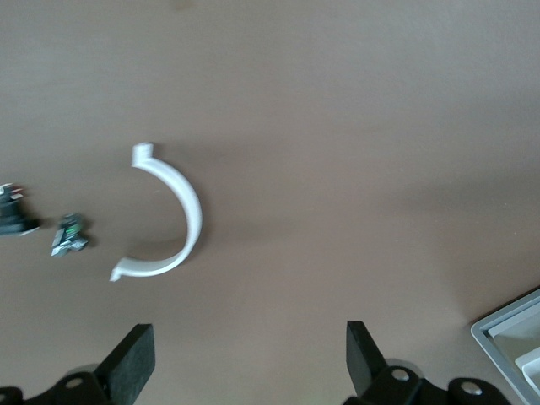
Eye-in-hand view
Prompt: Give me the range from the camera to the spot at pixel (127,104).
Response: Around 376 mm.

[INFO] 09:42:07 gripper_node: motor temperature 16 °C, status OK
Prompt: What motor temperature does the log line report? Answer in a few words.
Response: 16 °C

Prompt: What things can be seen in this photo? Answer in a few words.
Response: White curved piece, two small dark items, grey-rimmed tray or bin, black gripper fingers

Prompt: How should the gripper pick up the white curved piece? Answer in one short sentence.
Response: Grip it gently across its thin band so that it doesn't bend or slip.

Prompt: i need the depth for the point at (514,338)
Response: Around 431 mm.

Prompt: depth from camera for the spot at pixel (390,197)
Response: Around 404 mm.

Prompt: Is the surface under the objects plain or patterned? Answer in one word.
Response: Plain

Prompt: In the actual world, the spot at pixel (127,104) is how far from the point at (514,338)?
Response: Around 573 mm.

